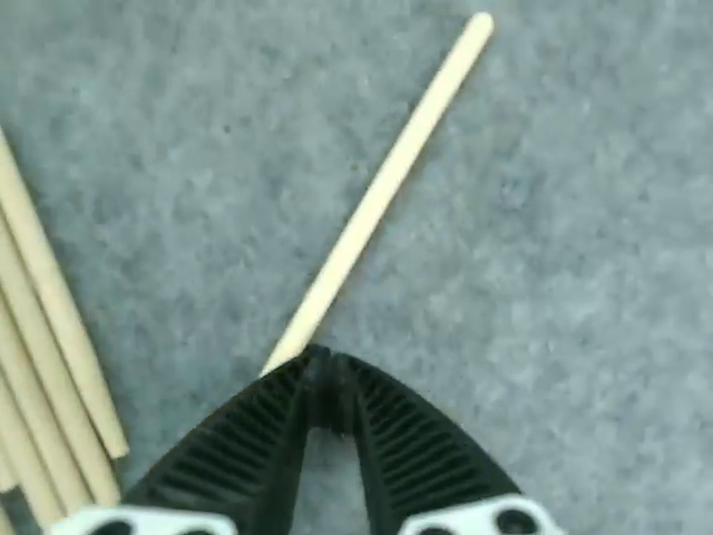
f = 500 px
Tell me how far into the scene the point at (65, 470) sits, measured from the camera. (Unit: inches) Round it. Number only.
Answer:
6
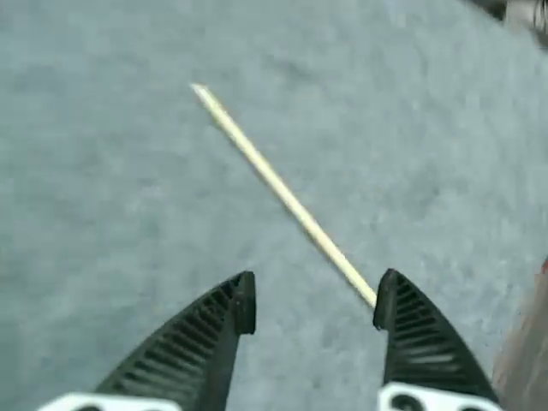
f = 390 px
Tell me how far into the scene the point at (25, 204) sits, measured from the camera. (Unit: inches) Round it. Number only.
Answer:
8
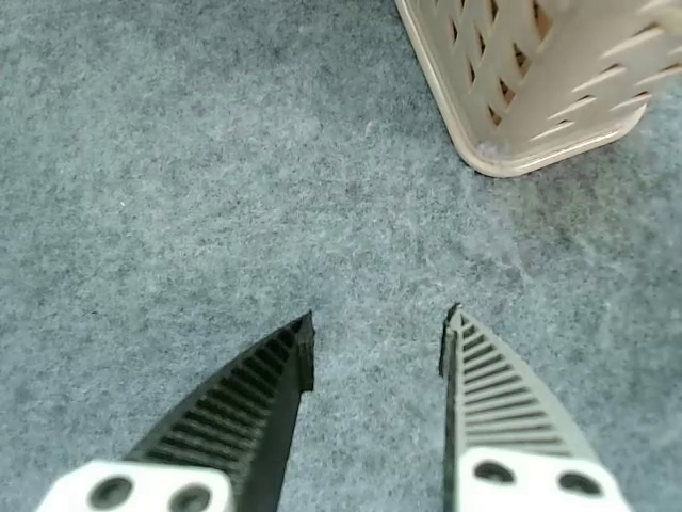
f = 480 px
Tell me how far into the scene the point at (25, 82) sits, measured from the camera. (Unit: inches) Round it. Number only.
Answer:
8
